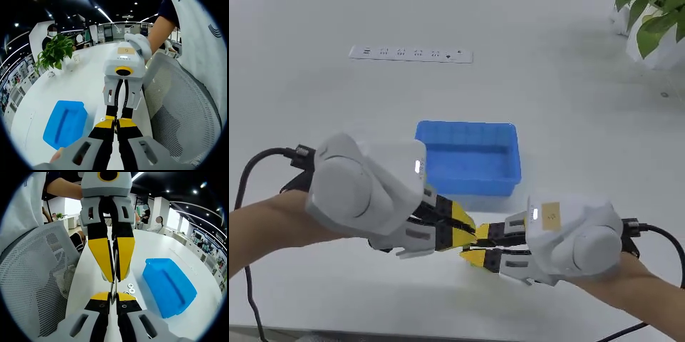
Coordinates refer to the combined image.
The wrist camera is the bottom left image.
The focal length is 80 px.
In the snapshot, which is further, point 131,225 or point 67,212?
point 67,212

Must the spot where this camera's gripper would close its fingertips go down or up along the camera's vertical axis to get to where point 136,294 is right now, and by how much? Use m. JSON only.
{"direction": "down", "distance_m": 0.023}

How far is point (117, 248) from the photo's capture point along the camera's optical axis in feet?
0.26

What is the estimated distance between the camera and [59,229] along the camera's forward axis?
18.3cm

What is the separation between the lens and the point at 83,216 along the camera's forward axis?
78 mm

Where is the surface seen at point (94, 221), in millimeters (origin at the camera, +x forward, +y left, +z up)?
(78, 23, 44)

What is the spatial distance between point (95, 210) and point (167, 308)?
212 millimetres

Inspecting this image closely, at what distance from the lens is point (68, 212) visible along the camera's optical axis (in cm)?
324.5

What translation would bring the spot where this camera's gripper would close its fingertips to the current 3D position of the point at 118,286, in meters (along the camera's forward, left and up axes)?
(0.049, -0.007, -0.006)

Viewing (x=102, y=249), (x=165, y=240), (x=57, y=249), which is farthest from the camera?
(x=165, y=240)

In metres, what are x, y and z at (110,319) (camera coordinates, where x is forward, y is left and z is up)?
(0.106, 0.007, -0.114)

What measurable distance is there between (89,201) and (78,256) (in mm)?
220

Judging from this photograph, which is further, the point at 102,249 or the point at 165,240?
the point at 165,240

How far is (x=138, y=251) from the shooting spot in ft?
1.12

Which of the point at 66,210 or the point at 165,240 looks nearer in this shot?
the point at 165,240

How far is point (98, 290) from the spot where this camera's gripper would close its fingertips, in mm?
53

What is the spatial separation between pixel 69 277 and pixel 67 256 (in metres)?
0.07

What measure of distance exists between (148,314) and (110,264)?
2.43 inches

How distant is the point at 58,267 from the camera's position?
0.587 feet

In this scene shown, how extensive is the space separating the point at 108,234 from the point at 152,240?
34.6 centimetres

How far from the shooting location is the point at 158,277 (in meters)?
0.14

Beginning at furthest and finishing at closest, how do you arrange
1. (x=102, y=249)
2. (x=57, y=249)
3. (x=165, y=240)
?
(x=165, y=240), (x=57, y=249), (x=102, y=249)

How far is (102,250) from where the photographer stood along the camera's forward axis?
0.242 ft

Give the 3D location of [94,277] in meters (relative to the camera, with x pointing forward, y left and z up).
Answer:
(0.191, 0.053, -0.049)

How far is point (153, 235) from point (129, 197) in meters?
0.69

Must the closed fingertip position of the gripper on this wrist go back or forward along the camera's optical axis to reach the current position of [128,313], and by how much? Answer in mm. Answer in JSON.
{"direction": "back", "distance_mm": 70}

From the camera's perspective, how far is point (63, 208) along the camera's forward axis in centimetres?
297.0
